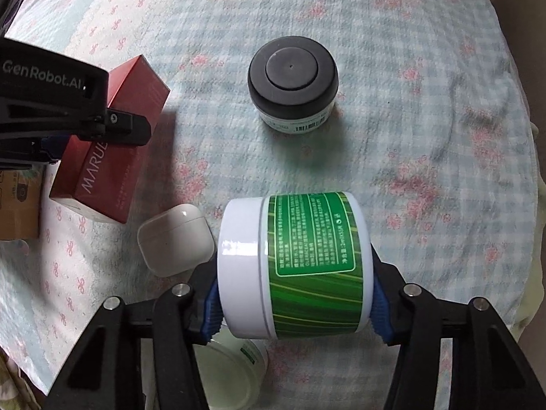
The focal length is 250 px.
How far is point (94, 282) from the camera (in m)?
0.175
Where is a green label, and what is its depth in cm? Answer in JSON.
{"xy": [313, 237], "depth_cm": 9.0}
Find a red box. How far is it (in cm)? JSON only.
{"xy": [96, 178], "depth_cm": 11.2}
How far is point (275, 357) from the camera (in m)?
0.158
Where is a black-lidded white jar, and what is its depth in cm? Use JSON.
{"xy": [293, 77], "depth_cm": 13.4}
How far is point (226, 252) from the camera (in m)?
0.087
